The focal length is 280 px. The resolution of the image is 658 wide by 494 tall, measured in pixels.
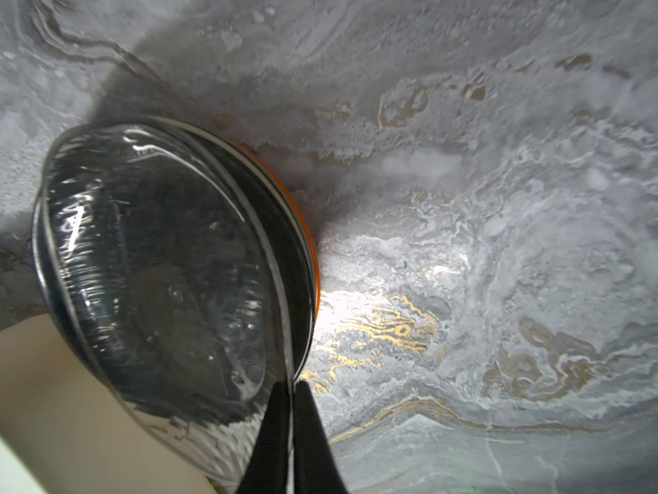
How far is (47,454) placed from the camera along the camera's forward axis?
12.1 centimetres

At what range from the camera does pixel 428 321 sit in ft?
0.53

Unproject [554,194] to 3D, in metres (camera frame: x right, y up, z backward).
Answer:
(0.097, 0.022, -0.136)

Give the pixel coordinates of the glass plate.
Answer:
(163, 273)

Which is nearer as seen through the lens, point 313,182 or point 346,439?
point 313,182

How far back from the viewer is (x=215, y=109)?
0.433 ft

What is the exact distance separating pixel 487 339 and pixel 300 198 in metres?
0.12

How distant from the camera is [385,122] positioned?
0.13 m

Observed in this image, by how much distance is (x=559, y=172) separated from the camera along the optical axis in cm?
13.3

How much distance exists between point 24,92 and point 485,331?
0.29 meters

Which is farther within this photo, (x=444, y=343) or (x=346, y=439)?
(x=346, y=439)

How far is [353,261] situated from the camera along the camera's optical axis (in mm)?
153

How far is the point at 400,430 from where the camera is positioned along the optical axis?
0.610ft

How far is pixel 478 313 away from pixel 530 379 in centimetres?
4.7

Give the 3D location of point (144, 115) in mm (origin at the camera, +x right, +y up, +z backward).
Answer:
(-99, 66, -135)

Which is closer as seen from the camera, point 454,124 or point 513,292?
point 454,124

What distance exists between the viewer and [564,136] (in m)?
0.13

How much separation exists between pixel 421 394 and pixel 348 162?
13.5cm
